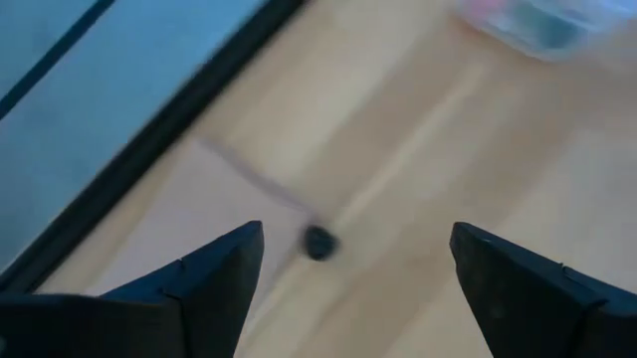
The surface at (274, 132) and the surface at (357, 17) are five inches apart.
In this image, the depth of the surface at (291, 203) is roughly nine inches.
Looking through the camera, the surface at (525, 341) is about three inches away.
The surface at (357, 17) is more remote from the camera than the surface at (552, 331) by eight inches.
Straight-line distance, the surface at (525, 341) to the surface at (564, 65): ten inches.
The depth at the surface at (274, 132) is ten inches.
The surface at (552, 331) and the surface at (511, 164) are eight inches apart.
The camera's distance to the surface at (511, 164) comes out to nine inches.
